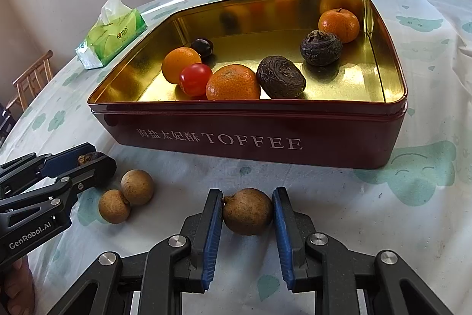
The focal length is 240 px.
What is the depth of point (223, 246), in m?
0.12
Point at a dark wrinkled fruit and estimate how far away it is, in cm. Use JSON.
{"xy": [282, 80], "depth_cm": 15.8}
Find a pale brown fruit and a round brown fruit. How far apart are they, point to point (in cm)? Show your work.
Pale brown fruit: pixel (115, 210), depth ≈ 13.0 cm
Round brown fruit: pixel (248, 210), depth ≈ 10.9 cm
Gap in the image plane ≈ 8.8 cm
Depth gap = 13.0 − 10.9 = 2.1 cm
Straight-line distance = √(gap in the image plane² + depth gap²) = √(8.8² + 2.1²) = 9.0 cm
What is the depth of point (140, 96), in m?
0.23
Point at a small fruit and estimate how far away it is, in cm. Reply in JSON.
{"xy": [180, 58], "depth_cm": 21.0}
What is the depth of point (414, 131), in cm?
13.0
